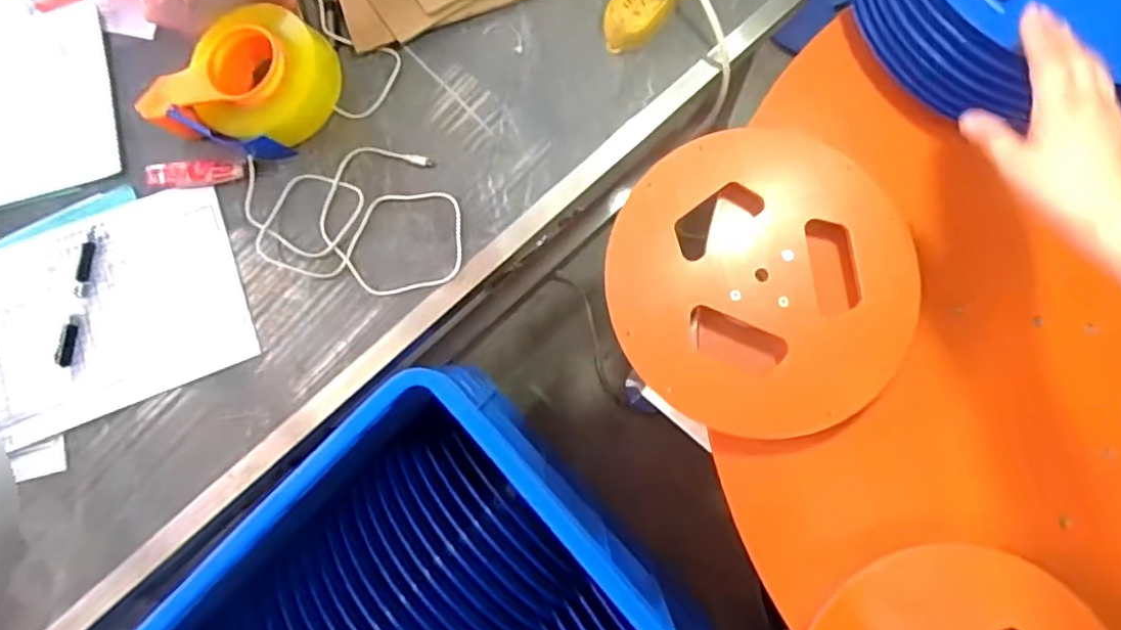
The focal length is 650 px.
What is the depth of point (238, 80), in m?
0.62
